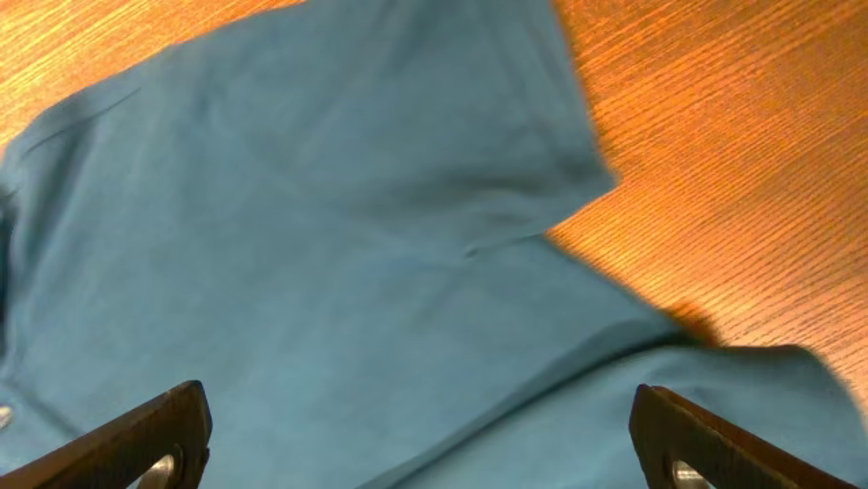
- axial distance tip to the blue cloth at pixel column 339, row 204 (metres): 0.16
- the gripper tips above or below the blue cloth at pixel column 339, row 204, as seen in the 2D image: below
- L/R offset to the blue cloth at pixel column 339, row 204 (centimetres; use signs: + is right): -5
